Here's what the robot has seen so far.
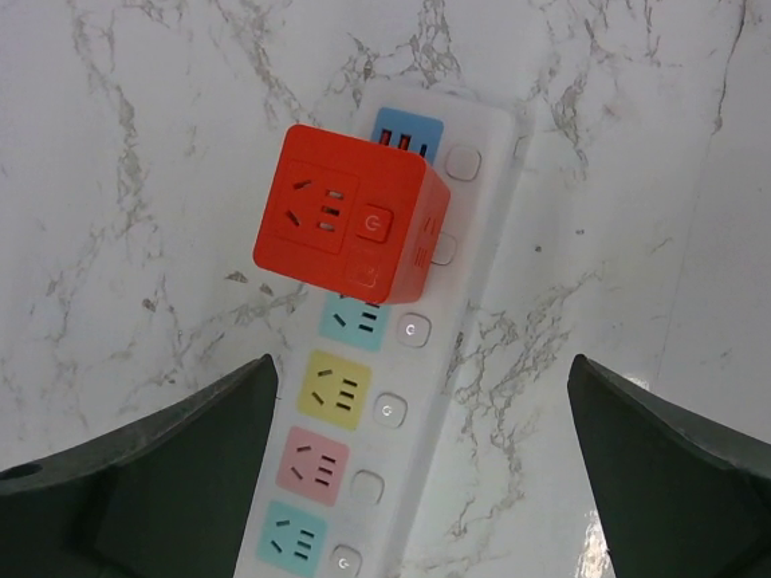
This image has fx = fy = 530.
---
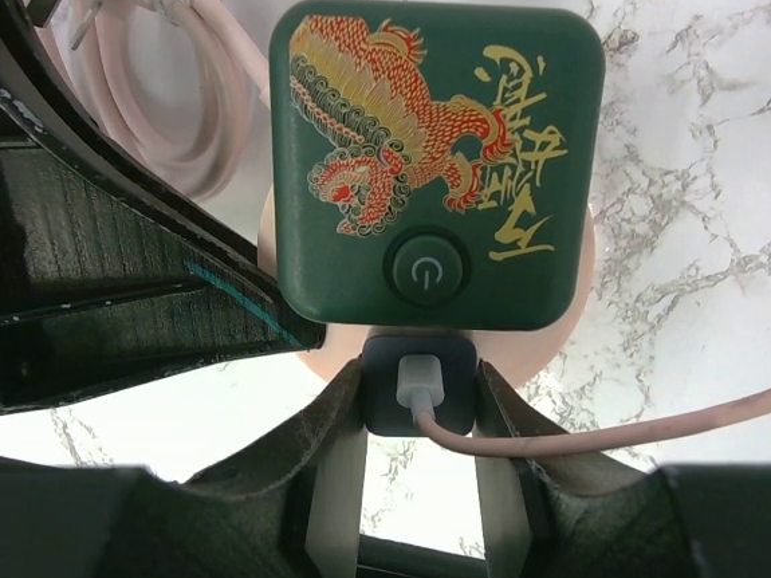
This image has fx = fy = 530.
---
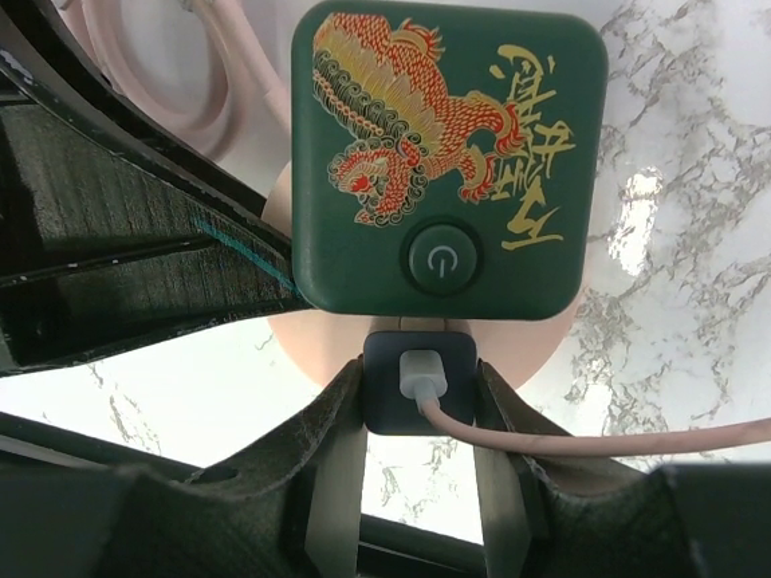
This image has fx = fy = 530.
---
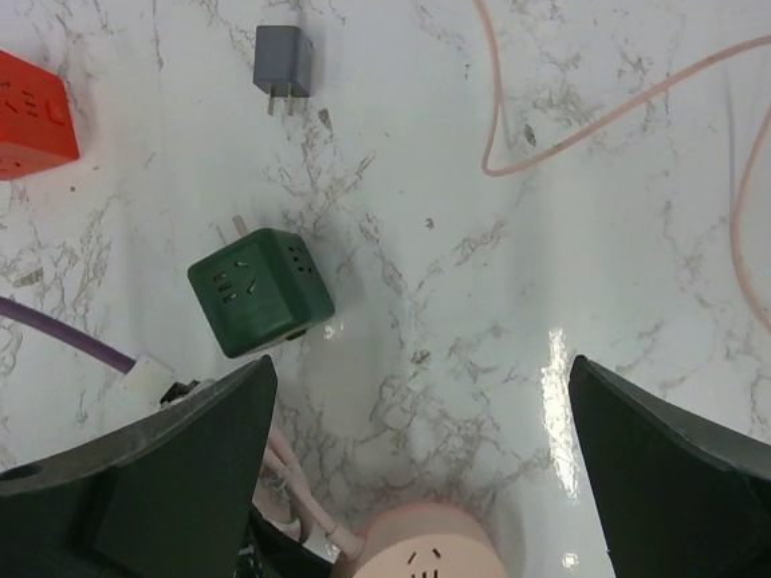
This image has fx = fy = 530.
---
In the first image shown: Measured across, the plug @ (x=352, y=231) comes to 7.6 cm.
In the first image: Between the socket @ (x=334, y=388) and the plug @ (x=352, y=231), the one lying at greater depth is the socket.
